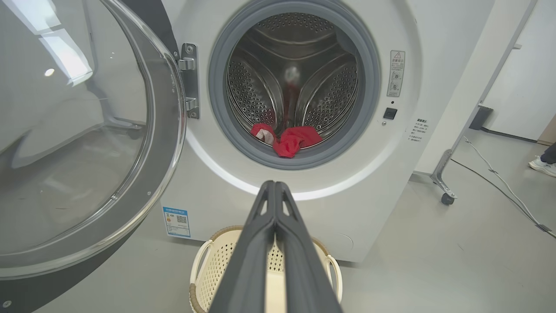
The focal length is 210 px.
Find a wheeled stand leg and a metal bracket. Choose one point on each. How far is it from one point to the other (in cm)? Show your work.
Wheeled stand leg: pixel (448, 197), depth ≈ 104.0 cm
Metal bracket: pixel (188, 61), depth ≈ 37.9 cm
Gap across the image ≈ 106.7 cm
Depth gap = 104.0 - 37.9 = 66.1 cm
Distance = √(gap across the image² + depth gap²) = √(106.7² + 66.1²) = 125.5 cm
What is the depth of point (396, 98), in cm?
40.3
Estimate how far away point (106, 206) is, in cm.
27.3
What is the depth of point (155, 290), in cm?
50.1
